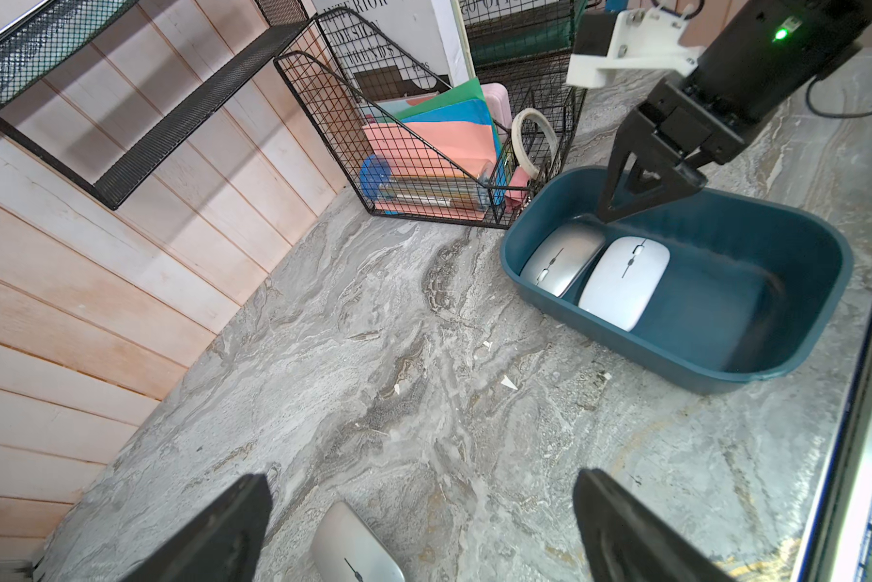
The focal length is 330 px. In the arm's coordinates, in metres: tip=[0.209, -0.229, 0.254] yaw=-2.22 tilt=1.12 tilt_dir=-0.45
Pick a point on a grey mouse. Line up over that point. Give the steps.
Grey mouse: at (570, 247)
Going straight down, the gripper lands at: (529, 521)
Error right in the picture ~ 0.093 m
Error up in the picture ~ 0.239 m
Picture right, in the arm's axes = (cos(yaw), sin(yaw)) = (cos(-2.22), sin(-2.22)) = (-0.605, -0.797)
Picture up, in the arm's axes = (-sin(yaw), cos(yaw)) = (0.797, -0.605)
Move = error right * picture right + error up * picture up = 0.093 * (-0.605, -0.797) + 0.239 * (0.797, -0.605) = (0.134, -0.219) m
New position = tip + move = (0.209, -0.229) + (0.134, -0.219) = (0.343, -0.448) m
Distance to move = sqrt(0.134**2 + (-0.219)**2) = 0.257 m
Lined up before the move (within 0.02 m)? 0.257 >= 0.02, so no
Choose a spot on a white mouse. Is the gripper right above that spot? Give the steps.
White mouse: at (628, 271)
Going straight down, the gripper lands at: (529, 521)
Error right in the picture ~ 0.136 m
Error up in the picture ~ 0.193 m
Picture right, in the arm's axes = (cos(yaw), sin(yaw)) = (cos(-2.22), sin(-2.22)) = (-0.605, -0.797)
Picture up, in the arm's axes = (-sin(yaw), cos(yaw)) = (0.797, -0.605)
Move = error right * picture right + error up * picture up = 0.136 * (-0.605, -0.797) + 0.193 * (0.797, -0.605) = (0.072, -0.225) m
New position = tip + move = (0.209, -0.229) + (0.072, -0.225) = (0.281, -0.454) m
Distance to move = sqrt(0.072**2 + (-0.225)**2) = 0.236 m
Lined up (within 0.02 m)? 0.236 >= 0.02, so no
